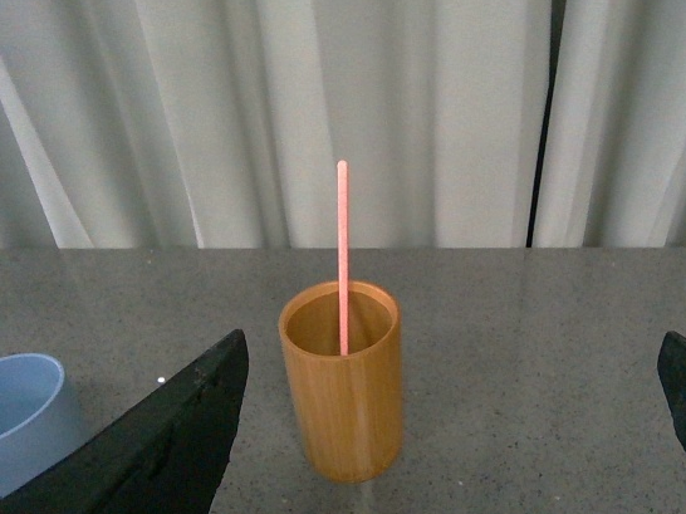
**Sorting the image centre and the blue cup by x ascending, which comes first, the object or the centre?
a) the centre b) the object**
b) the object

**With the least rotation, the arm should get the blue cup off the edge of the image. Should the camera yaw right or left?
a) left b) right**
b) right

